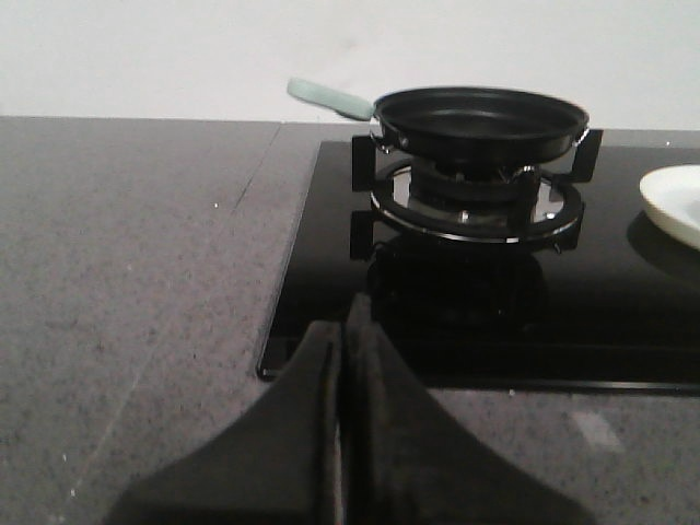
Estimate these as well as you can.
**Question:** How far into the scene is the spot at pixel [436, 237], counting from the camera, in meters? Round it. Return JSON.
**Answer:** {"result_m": 0.40}

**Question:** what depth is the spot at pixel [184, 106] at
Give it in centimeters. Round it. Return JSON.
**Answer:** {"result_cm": 73}

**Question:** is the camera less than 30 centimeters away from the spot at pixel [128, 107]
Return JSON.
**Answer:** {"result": false}

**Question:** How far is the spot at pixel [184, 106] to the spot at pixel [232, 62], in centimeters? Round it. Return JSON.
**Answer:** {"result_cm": 9}

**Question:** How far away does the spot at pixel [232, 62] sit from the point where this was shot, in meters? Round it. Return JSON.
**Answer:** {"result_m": 0.70}

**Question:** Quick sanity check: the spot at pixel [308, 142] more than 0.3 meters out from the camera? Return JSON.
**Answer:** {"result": true}

